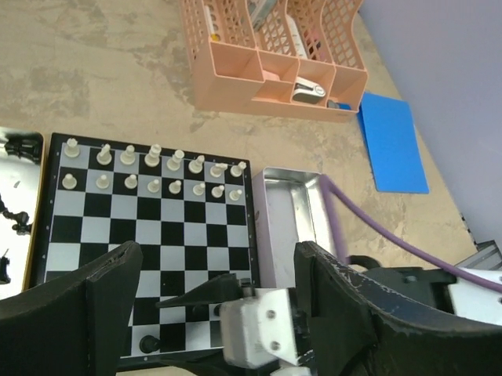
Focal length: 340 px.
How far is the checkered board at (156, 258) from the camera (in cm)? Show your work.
True size ≈ 27.9 cm
Endpoints: (36, 242), (257, 273)
Apparent size = √((257 − 36)² + (273 − 242)²) = 223 px
Depth = focal length × true size / apparent size = 340 × 27.9 / 223 = 42.5 cm
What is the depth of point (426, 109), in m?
0.83
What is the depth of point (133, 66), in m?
0.53
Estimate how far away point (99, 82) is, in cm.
49.4
